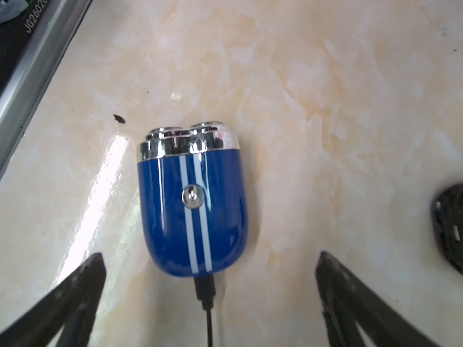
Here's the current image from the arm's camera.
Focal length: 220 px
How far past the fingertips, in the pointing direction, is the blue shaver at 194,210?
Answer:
1.3 centimeters.
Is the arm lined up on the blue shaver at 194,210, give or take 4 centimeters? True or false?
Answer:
True.
